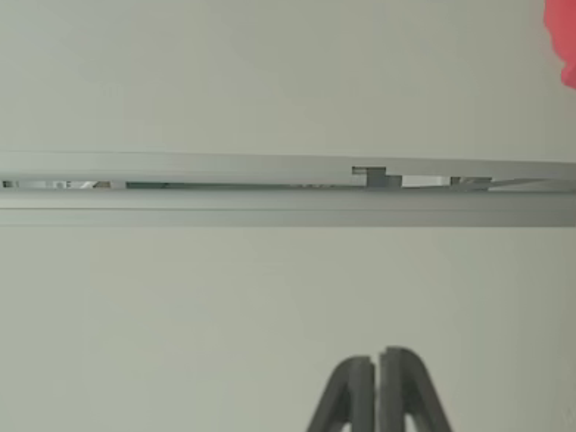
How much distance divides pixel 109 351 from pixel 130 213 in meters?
0.162

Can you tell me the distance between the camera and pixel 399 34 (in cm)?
71.3

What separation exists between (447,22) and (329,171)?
0.183 meters

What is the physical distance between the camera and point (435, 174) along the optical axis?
745mm

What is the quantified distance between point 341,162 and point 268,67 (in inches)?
4.54

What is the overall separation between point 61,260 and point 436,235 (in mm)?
402

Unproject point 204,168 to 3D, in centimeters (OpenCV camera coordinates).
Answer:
(-8.4, -4.6, 77.0)

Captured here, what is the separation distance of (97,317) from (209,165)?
8.43 inches

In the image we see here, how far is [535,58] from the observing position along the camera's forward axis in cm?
70.1

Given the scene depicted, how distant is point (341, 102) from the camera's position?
0.737m

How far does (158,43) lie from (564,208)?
437mm

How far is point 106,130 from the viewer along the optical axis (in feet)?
2.527

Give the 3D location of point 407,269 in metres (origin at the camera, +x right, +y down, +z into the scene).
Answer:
(0.128, 0.057, 0.774)

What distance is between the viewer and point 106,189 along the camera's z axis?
0.786 meters

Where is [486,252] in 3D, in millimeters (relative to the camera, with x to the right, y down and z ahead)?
(211, 39, 760)

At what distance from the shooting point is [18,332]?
2.733 ft

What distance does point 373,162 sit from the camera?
29.47 inches

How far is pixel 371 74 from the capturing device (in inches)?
28.59
